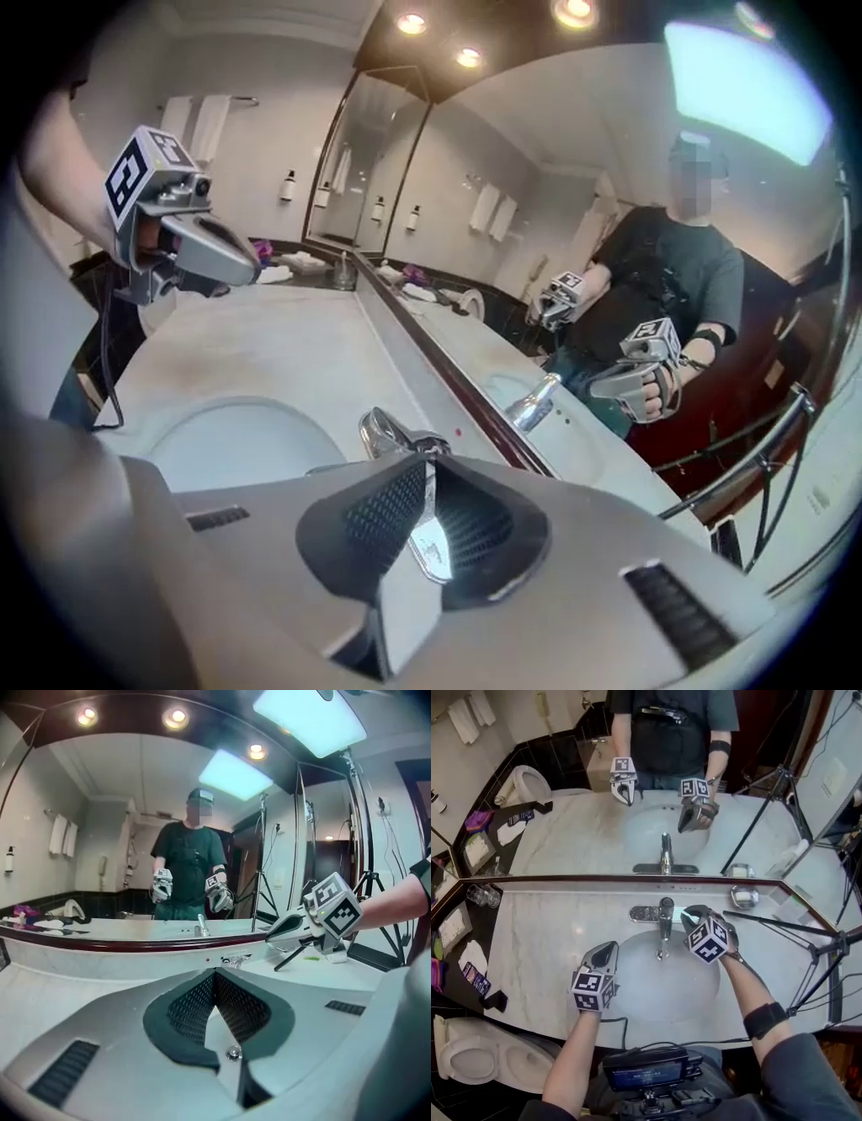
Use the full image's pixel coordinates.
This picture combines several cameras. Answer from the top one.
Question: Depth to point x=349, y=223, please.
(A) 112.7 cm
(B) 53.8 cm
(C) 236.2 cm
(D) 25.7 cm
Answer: (A) 112.7 cm

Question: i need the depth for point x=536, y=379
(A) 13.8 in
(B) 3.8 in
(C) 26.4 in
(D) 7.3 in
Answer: (C) 26.4 in

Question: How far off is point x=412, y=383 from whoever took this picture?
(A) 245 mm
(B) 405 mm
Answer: (B) 405 mm

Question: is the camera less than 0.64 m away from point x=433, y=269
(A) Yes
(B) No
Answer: (B) No

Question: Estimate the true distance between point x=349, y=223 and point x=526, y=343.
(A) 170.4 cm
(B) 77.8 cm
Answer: (A) 170.4 cm

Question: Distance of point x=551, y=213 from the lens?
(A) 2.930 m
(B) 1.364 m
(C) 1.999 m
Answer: (B) 1.364 m

